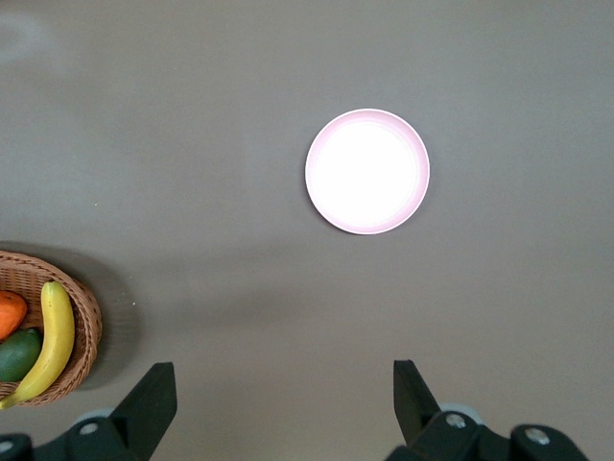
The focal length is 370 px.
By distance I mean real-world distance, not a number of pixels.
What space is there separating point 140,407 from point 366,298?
53.9cm

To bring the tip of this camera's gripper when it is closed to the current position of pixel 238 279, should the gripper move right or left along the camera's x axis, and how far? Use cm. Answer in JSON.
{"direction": "left", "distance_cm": 10.9}

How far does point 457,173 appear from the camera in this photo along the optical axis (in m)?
0.609

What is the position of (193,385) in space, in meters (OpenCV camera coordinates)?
(-0.205, 0.271, 0.651)

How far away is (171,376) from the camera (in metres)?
0.145

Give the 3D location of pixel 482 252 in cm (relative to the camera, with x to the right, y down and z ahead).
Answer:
(29.1, 3.4, 62.3)

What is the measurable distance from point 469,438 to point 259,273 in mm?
547

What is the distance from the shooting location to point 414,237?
0.621 meters

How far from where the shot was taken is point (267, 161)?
1.996 feet

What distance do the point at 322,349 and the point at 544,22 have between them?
0.641 metres

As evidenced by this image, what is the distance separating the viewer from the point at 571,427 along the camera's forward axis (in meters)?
0.657

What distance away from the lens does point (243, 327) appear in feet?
2.097

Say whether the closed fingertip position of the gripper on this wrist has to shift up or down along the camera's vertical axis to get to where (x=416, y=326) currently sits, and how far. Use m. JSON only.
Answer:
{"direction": "down", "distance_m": 0.102}

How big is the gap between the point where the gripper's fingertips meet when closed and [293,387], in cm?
53.2

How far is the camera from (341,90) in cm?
59.5

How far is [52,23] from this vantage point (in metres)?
0.587

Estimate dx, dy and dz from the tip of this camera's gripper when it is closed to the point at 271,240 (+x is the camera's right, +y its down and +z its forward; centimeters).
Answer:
(-5.2, -4.5, 45.9)

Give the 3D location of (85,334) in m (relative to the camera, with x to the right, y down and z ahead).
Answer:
(-0.347, 0.159, 0.571)

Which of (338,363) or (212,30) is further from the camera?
(338,363)

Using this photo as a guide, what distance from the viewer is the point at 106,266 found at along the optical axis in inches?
24.76

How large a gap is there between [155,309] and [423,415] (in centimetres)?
60.8

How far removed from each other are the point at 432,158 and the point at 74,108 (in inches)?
23.25

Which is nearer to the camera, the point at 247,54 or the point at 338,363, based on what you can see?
the point at 247,54

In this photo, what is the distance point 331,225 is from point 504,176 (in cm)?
29.6
